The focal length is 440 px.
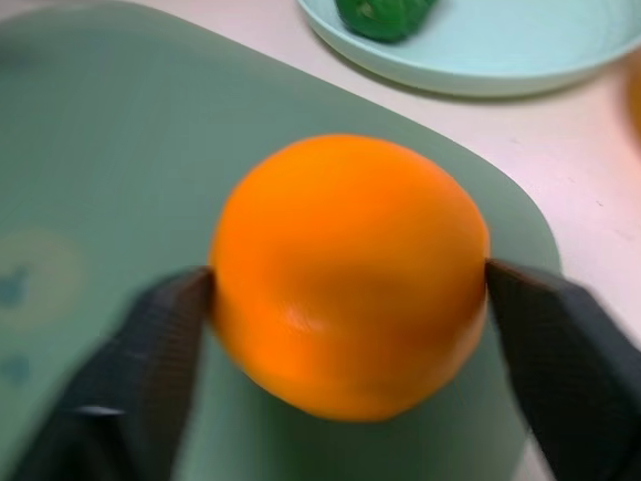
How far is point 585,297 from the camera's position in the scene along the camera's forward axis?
0.243 ft

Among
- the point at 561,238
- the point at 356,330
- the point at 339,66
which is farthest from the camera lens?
the point at 339,66

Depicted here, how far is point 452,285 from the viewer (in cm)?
9.0

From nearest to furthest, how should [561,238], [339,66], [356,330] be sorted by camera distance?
[356,330] → [561,238] → [339,66]

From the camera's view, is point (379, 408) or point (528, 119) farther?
point (528, 119)

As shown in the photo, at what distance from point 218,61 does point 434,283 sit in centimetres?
18.5

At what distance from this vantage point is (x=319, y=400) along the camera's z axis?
86mm

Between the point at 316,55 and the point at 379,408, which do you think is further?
the point at 316,55

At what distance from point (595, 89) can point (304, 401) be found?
20.6cm

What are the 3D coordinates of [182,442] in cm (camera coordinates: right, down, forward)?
(-2.4, 3.5, 7.4)

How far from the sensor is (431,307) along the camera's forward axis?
0.284 feet

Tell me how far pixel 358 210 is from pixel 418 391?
0.04 m

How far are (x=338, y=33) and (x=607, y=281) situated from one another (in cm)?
15.8

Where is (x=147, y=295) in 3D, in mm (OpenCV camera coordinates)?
(-31, 10, 78)

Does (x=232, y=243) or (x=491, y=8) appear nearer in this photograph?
(x=232, y=243)

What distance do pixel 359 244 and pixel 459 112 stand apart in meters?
0.14

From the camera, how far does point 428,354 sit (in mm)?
86

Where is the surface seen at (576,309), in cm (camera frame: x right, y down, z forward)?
(4.2, 1.1, 7.2)

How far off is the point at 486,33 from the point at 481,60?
0.075 ft

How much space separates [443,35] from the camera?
225 millimetres

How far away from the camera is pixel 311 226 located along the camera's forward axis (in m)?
0.09

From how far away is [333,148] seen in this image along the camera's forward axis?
10.4cm

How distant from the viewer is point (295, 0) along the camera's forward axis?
25.3cm
